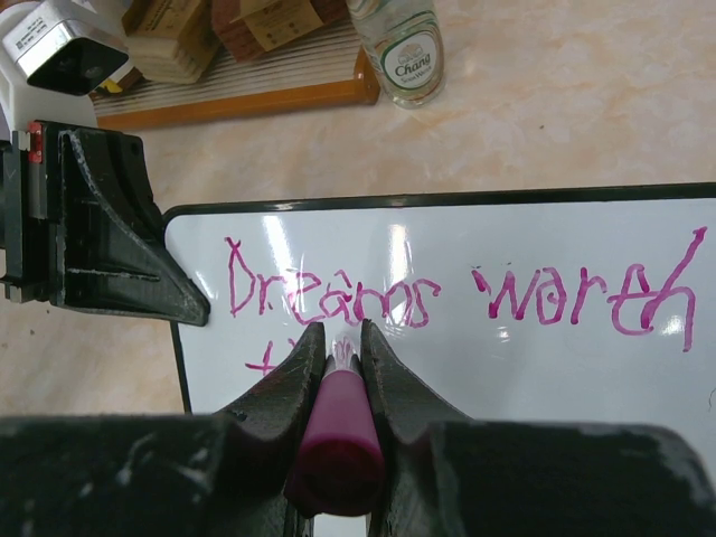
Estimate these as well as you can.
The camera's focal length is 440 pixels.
What distance separates the surface at x=536, y=207 from the camera (centimetres)? Use a full sentence.
From the lens, the surface at x=536, y=207 is about 17.8 cm away.
What distance separates the surface at x=66, y=227 from the camera (centimetres)? Use a full sentence.
From the lens, the surface at x=66, y=227 is about 23.4 cm away.
What distance separates the surface at x=547, y=365 from the camera (centimetres)? Use a full sentence.
From the lens, the surface at x=547, y=365 is about 18.9 cm away.
